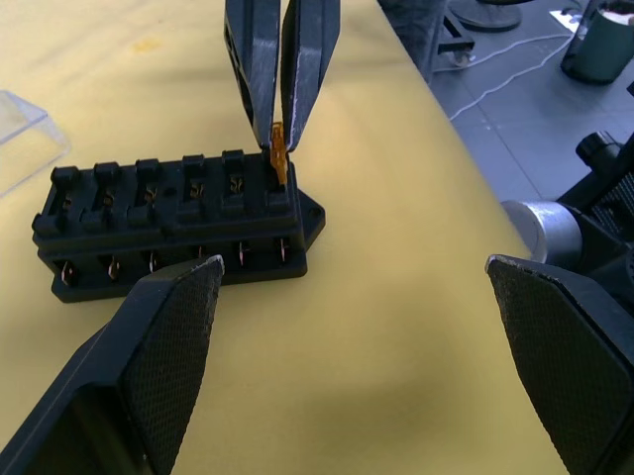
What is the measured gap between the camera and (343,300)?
136 mm

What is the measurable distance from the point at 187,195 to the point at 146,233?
1.9 centimetres

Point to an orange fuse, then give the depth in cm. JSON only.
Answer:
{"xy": [276, 154], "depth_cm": 12.9}

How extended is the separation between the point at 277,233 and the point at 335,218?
0.122 feet

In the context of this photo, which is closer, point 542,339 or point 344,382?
point 542,339

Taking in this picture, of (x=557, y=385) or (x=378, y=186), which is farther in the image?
(x=378, y=186)

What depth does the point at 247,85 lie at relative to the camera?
12.3 centimetres

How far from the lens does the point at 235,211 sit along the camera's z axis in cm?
12.4

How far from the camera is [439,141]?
0.19 metres

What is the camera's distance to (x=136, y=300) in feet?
0.23

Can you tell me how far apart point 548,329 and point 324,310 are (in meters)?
0.07

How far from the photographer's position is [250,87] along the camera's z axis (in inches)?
4.74

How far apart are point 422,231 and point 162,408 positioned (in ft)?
0.38

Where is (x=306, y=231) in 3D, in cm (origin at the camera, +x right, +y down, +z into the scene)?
(-0.4, -0.3, 14.5)

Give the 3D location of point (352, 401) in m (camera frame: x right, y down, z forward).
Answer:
(0.010, 0.047, 0.112)

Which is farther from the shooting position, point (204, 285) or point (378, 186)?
point (378, 186)

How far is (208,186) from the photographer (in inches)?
5.31

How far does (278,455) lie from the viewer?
0.10m
